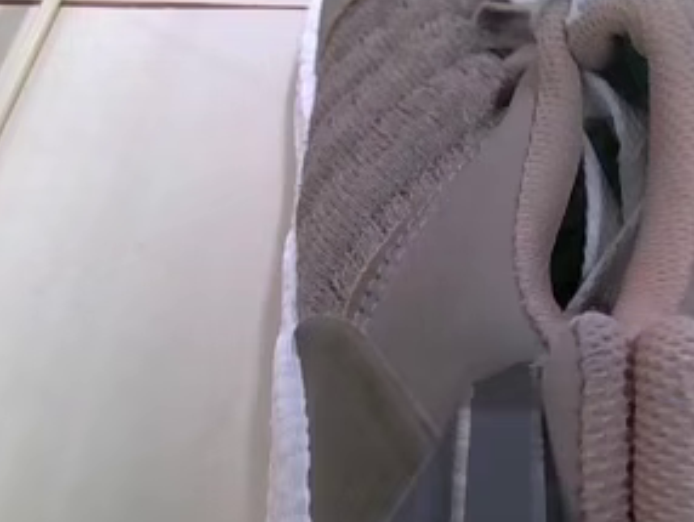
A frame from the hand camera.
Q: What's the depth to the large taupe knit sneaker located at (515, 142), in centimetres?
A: Maybe 10.7 cm.
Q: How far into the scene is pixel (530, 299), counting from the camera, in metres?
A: The depth is 0.091 m.
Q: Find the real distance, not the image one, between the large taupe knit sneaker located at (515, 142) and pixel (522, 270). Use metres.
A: About 0.019 m apart.
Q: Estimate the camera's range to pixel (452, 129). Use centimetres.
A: Pixel (452, 129) sits about 11.6 cm away.
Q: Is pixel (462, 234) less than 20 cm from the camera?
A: Yes.
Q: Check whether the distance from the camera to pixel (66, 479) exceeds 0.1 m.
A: Yes.
